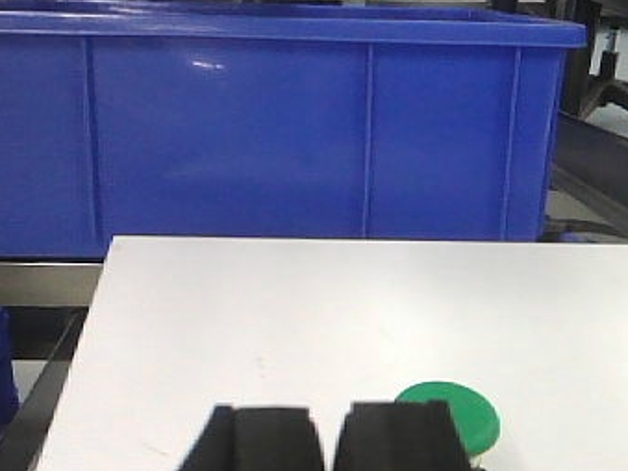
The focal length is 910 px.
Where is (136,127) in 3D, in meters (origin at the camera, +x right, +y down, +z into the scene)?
(-0.120, -0.073, 0.620)

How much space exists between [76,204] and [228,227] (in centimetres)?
10.5

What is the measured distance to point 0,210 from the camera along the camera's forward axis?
635mm

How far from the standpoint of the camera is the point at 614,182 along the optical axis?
0.923m

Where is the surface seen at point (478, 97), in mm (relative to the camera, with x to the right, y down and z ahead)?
(113, -94, 623)

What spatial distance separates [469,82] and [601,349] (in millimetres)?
218

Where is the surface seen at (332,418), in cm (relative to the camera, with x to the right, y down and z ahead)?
(0.9, 8.6, 42.6)

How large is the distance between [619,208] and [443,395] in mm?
591

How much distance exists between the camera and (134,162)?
2.059 feet

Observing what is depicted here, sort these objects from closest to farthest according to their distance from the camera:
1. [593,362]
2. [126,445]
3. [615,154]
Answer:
[126,445]
[593,362]
[615,154]

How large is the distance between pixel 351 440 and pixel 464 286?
445 millimetres

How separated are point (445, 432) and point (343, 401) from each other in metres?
0.337

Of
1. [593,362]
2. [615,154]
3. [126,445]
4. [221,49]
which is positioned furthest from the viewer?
[615,154]

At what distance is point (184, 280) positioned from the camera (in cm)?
52.8

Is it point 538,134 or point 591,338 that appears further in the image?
point 538,134

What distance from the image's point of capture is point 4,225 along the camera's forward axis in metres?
0.639

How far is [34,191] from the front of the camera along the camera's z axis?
632 mm

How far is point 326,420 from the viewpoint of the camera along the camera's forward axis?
425 mm

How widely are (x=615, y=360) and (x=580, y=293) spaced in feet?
0.221

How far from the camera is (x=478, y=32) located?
0.609 m

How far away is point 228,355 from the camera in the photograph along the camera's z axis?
0.467 meters

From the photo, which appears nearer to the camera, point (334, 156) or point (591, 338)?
point (591, 338)
